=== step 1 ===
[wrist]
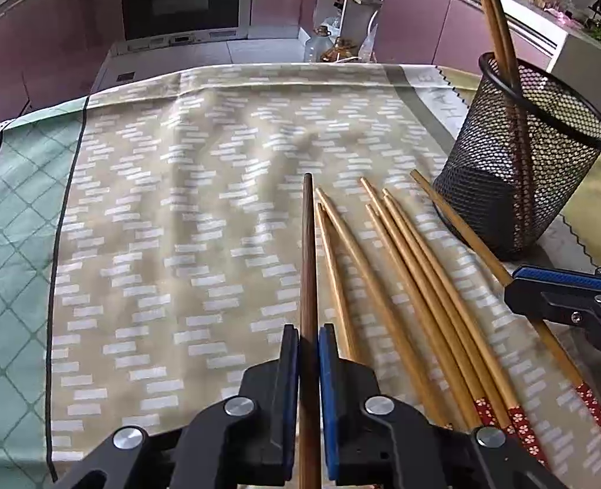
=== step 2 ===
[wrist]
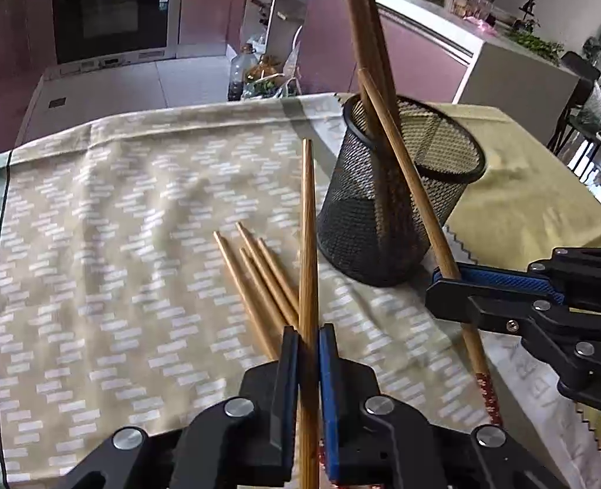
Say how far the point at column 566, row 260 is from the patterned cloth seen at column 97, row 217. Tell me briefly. Just about 28.8 cm.
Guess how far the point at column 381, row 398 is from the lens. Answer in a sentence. It's 8.1 cm away.
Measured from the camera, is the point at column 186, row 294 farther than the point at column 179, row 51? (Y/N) N
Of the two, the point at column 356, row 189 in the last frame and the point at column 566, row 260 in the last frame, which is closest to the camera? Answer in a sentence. That would be the point at column 566, row 260 in the last frame.
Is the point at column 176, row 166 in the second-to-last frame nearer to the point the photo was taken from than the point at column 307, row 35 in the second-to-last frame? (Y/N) Y
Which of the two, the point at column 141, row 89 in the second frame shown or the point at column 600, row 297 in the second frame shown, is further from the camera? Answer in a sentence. The point at column 141, row 89 in the second frame shown is more distant.
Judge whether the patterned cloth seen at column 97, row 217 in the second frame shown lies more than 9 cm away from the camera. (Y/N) Y
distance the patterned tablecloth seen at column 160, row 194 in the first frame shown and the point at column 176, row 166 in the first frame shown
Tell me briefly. Estimated: 2.4 cm.
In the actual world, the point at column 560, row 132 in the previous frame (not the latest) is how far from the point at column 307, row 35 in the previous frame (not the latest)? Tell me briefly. Straight line: 233.3 cm.
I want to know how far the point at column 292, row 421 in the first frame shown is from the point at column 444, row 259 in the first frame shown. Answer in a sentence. They're about 14.5 cm apart.
